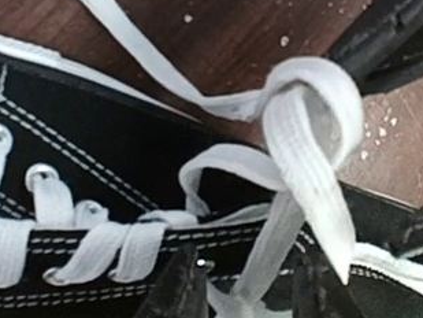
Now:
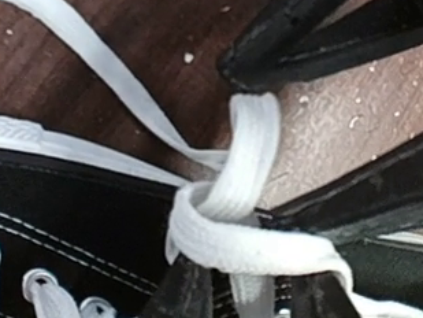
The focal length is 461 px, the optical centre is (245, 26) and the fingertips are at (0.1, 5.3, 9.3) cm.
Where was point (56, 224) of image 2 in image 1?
[66, 127]
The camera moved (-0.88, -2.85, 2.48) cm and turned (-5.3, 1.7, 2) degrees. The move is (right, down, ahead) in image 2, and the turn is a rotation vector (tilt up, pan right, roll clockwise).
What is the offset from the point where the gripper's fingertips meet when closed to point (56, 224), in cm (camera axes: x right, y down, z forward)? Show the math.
Match in image 1: (66, 127)
Lens distortion: too large to triangulate
Depth ~ 9.6 cm
Right of the camera ~ -4.5 cm
Down from the camera ~ 4.7 cm
From the fingertips = (right, down, depth) - fingertips = (-4.5, 4.7, 9.6) - (0.1, 5.3, 9.3) = (-4.6, -0.6, 0.3) cm
Between the fingers? maybe
